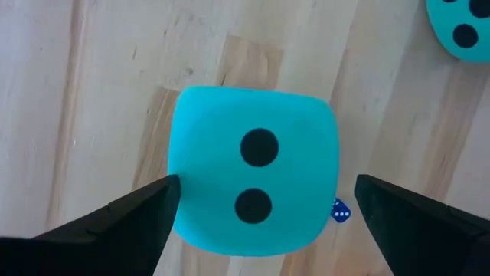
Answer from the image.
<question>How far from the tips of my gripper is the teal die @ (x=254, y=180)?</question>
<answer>0.7 centimetres.</answer>
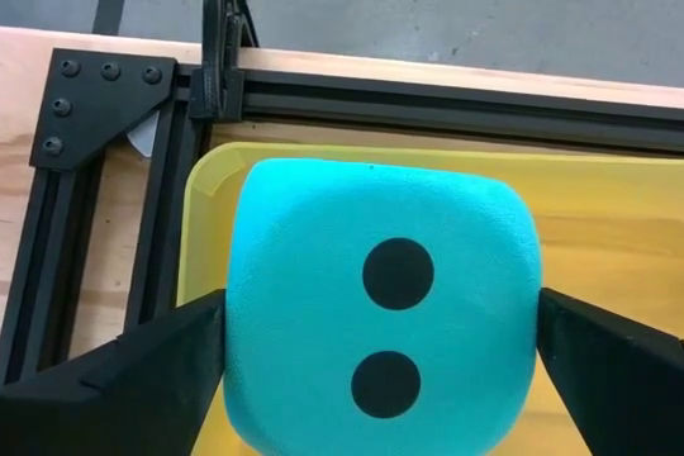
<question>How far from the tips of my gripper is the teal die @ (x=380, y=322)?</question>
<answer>1.2 centimetres.</answer>
